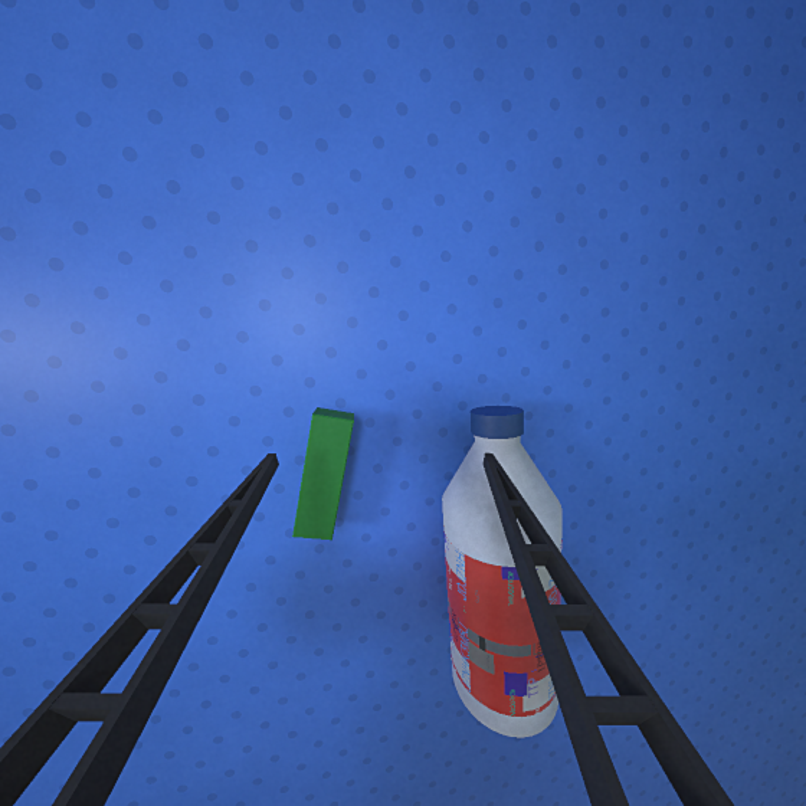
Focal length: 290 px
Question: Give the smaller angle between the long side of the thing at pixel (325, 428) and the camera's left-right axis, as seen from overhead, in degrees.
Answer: 79 degrees

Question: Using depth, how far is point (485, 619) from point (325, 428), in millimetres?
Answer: 139 millimeters

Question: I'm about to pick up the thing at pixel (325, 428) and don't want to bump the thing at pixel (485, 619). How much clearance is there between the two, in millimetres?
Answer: 63 millimeters

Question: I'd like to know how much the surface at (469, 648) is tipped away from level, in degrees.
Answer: 59 degrees

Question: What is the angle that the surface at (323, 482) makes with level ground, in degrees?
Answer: 0 degrees

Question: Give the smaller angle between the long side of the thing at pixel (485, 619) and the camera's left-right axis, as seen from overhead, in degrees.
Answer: 86 degrees

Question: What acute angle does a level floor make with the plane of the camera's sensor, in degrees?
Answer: 13 degrees

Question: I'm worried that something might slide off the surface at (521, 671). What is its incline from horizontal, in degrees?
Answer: 10 degrees

